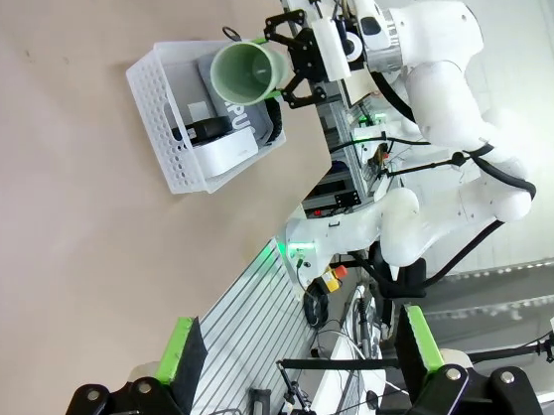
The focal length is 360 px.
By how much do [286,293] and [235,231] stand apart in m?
0.465

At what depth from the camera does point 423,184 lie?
10.422 feet

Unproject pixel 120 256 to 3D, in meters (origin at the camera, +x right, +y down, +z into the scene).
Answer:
(-0.194, 0.061, 0.416)

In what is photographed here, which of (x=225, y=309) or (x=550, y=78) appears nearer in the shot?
(x=225, y=309)

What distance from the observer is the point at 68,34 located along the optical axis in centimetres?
37.2

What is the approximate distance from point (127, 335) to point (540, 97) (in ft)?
11.190

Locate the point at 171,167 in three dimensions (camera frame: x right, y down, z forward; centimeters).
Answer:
(-14.8, -5.7, 48.9)

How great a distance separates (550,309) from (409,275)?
5.124 ft

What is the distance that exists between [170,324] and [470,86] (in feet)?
10.305

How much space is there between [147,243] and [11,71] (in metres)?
0.280

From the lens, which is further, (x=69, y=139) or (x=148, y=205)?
(x=148, y=205)

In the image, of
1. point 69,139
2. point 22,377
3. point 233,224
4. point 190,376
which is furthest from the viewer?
point 233,224

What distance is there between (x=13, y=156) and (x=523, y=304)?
352.8cm

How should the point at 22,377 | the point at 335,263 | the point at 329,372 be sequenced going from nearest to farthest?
1. the point at 22,377
2. the point at 329,372
3. the point at 335,263

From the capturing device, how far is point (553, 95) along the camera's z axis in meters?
2.382

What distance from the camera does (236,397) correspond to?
0.766 metres

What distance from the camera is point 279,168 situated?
2.701ft

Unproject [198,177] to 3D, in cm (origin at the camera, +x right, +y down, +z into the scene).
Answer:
(-10.5, -4.0, 46.9)

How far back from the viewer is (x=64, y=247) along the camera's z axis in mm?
348

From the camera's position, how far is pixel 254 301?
2.955ft

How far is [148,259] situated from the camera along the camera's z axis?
0.455 m

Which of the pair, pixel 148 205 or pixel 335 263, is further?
pixel 335 263

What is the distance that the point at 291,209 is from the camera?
846 mm
